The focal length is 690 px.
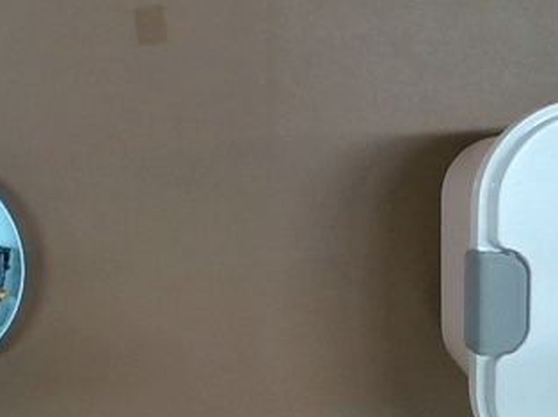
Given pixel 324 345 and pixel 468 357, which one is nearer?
pixel 468 357

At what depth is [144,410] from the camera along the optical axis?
1.892 feet

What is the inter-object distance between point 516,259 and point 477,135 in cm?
17.3

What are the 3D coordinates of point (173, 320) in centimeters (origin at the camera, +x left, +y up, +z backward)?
(8.9, -9.4, -57.2)

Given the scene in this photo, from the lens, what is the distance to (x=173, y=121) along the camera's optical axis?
0.555m

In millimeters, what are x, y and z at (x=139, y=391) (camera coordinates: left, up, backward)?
(119, -157, -574)

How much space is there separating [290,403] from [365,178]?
201 millimetres

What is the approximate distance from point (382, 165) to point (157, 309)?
220mm

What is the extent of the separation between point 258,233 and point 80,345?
0.178 m

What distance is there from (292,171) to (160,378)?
20.7 centimetres

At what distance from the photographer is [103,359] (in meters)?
0.568

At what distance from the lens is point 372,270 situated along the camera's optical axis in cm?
58.8

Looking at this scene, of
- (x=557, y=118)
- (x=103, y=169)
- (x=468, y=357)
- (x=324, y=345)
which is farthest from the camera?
(x=324, y=345)

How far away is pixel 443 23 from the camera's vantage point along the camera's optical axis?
1.884 ft

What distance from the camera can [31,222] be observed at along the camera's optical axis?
54.8 centimetres

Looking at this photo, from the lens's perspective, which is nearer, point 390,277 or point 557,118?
point 557,118

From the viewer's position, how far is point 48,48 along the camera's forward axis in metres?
0.536

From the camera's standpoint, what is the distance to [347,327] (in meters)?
0.591

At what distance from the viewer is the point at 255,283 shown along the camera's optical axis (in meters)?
0.577

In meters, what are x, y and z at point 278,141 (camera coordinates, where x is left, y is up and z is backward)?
(0.002, 0.054, -0.567)

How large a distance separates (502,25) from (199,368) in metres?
0.369

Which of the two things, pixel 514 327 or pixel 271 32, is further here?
pixel 271 32

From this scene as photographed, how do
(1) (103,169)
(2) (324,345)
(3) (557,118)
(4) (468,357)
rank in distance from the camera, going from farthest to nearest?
(2) (324,345), (1) (103,169), (4) (468,357), (3) (557,118)
